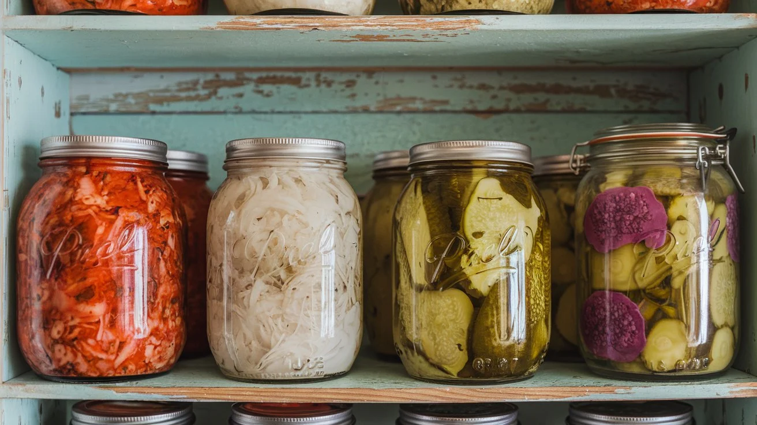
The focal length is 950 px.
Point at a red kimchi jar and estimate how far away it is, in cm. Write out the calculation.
Location: (101, 263)
Opposite edges: (101, 381), (103, 138)
Apparent size = √((103 − 101)² + (381 − 138)²) = 243 px
Physical size ≈ 16.7 cm
Depth = focal length × physical size ÷ apparent size = 950 × 16.7 ÷ 243 = 65.3 cm
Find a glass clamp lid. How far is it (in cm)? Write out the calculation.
Location: (662, 144)
Opposite edges: (575, 144), (728, 147)
Apparent size = √((728 − 575)² + (147 − 144)²) = 153 px
Physical size ≈ 10.7 cm
Depth = focal length × physical size ÷ apparent size = 950 × 10.7 ÷ 153 = 66.4 cm
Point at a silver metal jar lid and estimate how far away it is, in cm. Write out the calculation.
Location: (103, 148)
Opposite edges: (39, 145), (167, 149)
Apparent size = √((167 − 39)² + (149 − 145)²) = 128 px
Physical size ≈ 8.9 cm
Depth = focal length × physical size ÷ apparent size = 950 × 8.9 ÷ 128 = 66.1 cm
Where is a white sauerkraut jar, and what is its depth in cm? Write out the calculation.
Location: (284, 263)
Opposite edges: (283, 379), (284, 140)
Apparent size = √((284 − 283)² + (379 − 140)²) = 239 px
Physical size ≈ 16.4 cm
Depth = focal length × physical size ÷ apparent size = 950 × 16.4 ÷ 239 = 65.2 cm
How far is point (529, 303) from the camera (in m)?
0.650
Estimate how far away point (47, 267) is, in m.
0.645
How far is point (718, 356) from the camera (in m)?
0.653
